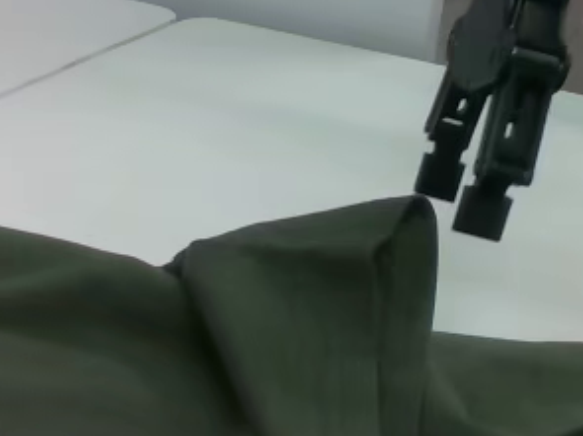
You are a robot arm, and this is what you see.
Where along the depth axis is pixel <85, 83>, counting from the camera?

79.0 centimeters

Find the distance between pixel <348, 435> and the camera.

41.5 centimeters

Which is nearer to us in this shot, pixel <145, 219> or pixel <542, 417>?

pixel <542, 417>

